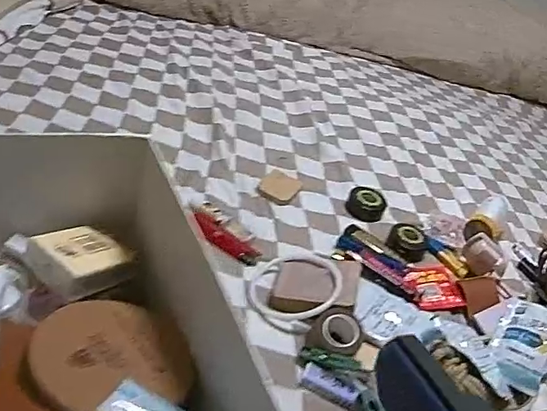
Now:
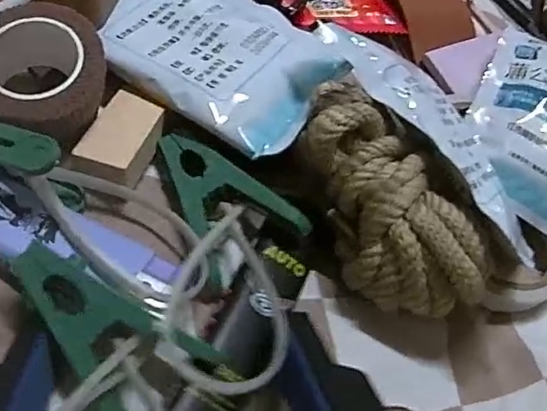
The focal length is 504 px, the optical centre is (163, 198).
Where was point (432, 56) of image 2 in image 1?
[476, 316]
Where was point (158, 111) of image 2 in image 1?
[378, 350]
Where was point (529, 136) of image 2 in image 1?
[514, 350]
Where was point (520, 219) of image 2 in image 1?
[508, 384]
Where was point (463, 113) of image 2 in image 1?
[486, 343]
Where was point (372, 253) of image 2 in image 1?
hidden
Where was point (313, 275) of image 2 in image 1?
hidden
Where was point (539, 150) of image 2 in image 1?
[518, 355]
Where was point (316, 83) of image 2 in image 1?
[431, 339]
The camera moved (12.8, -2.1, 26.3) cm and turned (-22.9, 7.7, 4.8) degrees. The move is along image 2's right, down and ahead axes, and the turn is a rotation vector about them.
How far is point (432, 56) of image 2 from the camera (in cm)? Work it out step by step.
Same point in image 1: (476, 316)
Lens distortion: too large to triangulate
Estimated depth ≈ 20.2 cm
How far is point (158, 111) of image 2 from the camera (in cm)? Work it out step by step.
Same point in image 1: (378, 350)
Lens distortion: too large to triangulate
Estimated depth ≈ 15.0 cm
